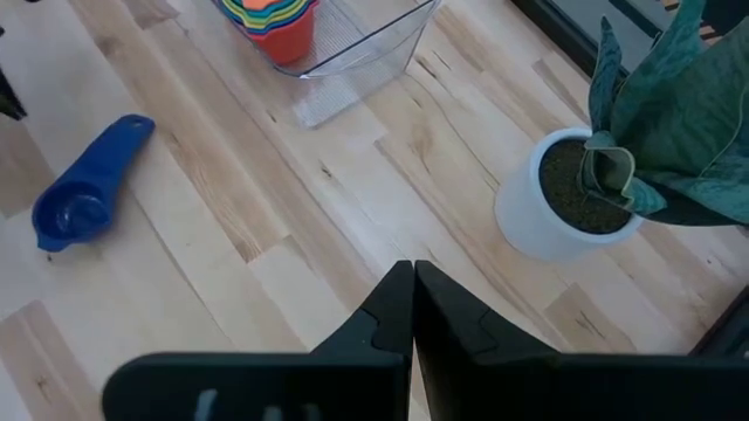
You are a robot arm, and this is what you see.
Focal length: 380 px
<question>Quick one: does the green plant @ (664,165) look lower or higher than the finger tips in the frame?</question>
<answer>higher</answer>
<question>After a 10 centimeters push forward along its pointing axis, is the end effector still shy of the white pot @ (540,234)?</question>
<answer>yes</answer>
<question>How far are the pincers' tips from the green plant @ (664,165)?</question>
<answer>18.5 centimeters</answer>
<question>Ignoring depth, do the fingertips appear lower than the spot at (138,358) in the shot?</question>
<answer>no</answer>
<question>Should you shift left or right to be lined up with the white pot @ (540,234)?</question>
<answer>right</answer>
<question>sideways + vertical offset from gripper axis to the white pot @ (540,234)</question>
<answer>right: 11.6 centimeters, down: 6.5 centimeters</answer>
